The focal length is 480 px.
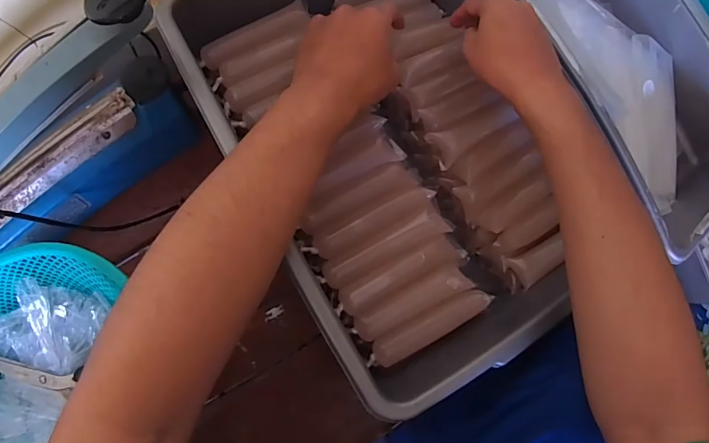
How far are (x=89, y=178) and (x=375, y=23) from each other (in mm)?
273

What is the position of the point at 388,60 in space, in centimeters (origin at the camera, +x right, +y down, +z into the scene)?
(2.7, -12.3, 35.1)

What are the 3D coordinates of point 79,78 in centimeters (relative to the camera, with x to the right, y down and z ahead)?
(-18.6, -10.2, 27.8)

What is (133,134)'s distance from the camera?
37.3 cm

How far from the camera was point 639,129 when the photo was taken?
49.2cm

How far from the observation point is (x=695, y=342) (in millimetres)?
230

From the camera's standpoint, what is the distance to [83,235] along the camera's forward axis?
15.97 inches

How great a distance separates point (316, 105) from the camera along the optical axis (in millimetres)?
307

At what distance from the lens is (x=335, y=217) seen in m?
0.385

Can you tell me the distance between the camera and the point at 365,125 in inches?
16.11

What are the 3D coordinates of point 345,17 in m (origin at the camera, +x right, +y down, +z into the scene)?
(-0.004, -0.157, 0.344)

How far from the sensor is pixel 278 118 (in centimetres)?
30.2

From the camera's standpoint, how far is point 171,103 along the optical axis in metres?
0.377
